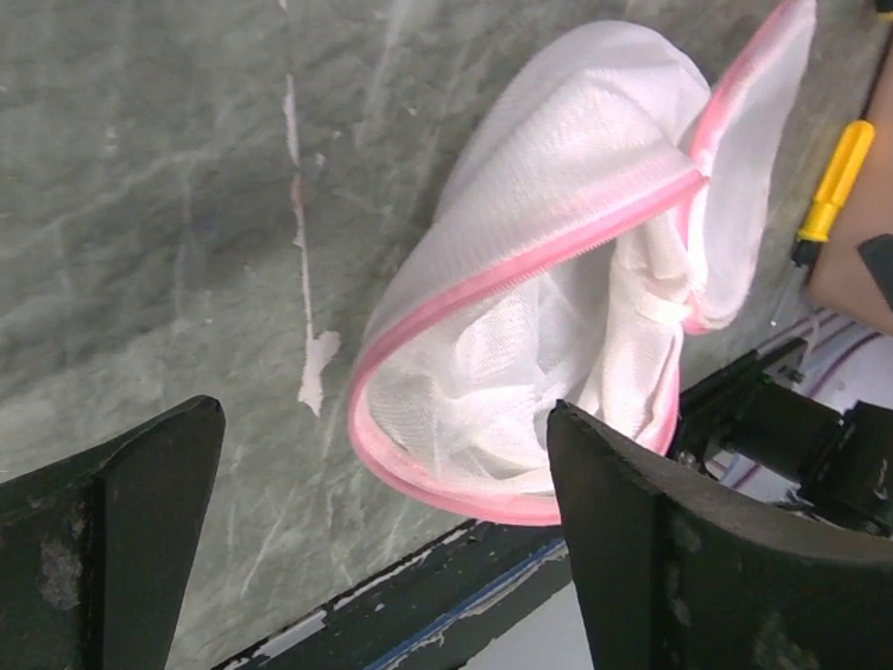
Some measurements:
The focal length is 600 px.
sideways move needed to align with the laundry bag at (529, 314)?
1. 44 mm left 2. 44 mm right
2.
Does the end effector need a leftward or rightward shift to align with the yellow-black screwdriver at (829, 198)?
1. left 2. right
2.
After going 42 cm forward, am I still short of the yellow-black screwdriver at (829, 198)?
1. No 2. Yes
1.
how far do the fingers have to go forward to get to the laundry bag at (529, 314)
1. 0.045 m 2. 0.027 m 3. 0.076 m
1.
